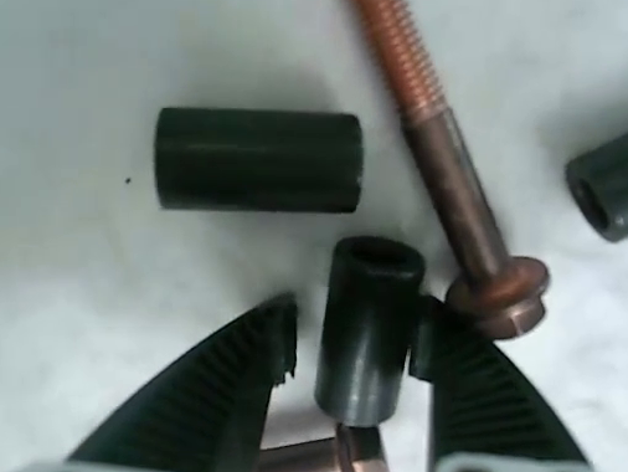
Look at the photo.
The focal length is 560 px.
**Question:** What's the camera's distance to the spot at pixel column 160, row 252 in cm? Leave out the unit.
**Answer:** 12.4

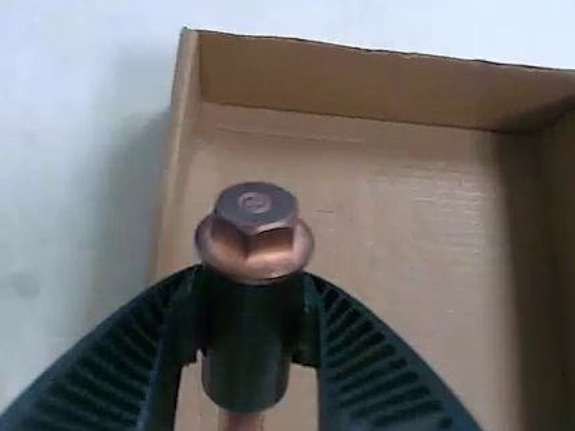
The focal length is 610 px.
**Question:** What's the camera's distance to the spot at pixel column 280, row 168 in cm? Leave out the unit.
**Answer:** 23.2

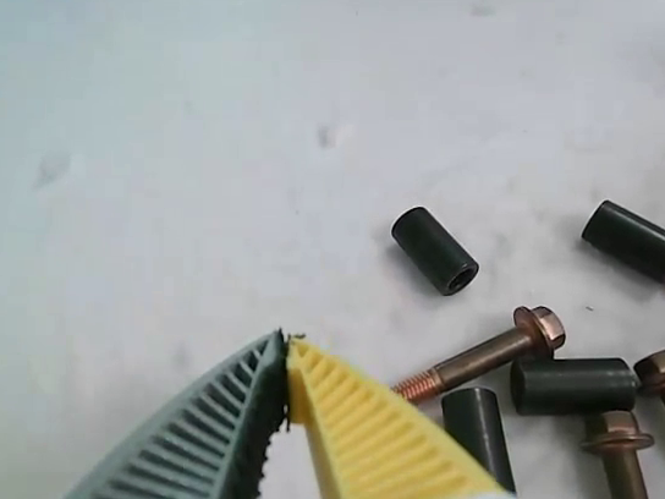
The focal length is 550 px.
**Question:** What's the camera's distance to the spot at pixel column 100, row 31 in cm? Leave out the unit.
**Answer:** 37.4

